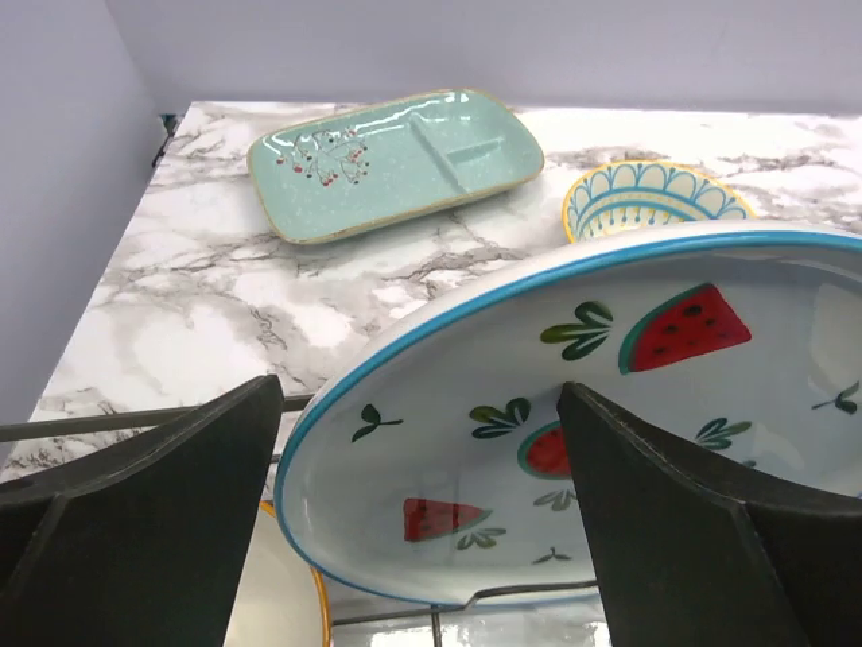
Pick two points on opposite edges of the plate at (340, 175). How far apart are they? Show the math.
True span: about 22.1 cm
Edge pixels: (259, 197), (526, 128)
Span in pixels = sqrt((526 - 259)^2 + (197 - 128)^2) = 276 px
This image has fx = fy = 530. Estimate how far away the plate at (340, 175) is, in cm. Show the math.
Distance from the camera = focal length * true span / span in pixels = 530 * 22.1 / 276 = 42.4 cm
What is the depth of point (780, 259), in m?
0.11
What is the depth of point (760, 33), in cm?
44.7
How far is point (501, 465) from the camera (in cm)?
17.0
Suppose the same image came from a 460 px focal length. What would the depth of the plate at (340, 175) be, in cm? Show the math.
Distance from the camera = focal length * true span / span in pixels = 460 * 22.1 / 276 = 36.8 cm
